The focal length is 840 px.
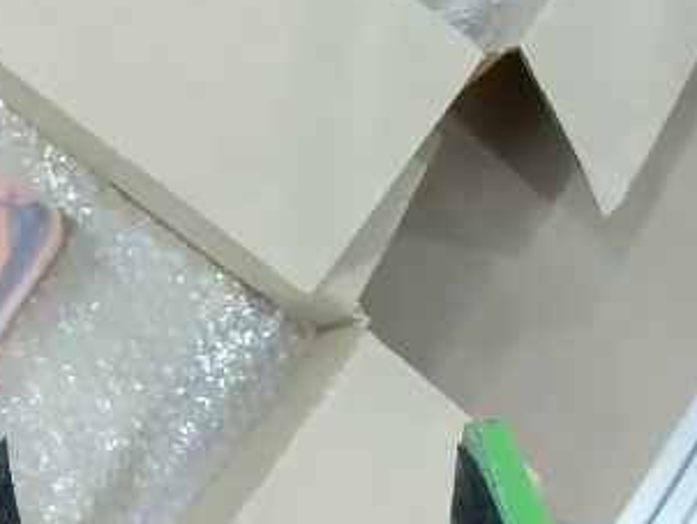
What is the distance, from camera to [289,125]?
1.118 feet

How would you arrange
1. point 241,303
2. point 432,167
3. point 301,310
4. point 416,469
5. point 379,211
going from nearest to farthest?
point 416,469, point 379,211, point 301,310, point 241,303, point 432,167

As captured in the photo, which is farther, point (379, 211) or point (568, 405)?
point (568, 405)

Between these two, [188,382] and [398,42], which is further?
[188,382]

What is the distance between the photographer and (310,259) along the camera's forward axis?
347 millimetres

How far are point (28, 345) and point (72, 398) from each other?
0.034 m

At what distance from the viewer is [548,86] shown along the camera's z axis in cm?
34.3

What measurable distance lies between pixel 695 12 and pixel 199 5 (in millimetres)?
256

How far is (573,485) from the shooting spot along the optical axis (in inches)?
17.32

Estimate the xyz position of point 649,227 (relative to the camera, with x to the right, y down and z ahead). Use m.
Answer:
(0.176, -0.018, 0.467)

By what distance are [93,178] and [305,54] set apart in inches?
5.20

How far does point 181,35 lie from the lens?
0.334m

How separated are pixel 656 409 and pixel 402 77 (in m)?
0.251

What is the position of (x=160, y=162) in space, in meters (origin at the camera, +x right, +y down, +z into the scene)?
(-0.078, -0.041, 0.339)

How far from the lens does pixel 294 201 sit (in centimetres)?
34.4

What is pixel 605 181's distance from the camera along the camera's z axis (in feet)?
1.213

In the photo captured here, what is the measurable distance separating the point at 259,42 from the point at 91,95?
0.244 feet

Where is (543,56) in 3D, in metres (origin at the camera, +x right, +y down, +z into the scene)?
(0.084, -0.085, 0.341)

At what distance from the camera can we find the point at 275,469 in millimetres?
302

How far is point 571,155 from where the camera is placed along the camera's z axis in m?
0.459

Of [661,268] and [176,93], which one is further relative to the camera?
[661,268]

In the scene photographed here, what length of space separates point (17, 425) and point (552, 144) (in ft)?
1.049

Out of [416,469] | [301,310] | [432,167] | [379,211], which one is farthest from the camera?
[432,167]
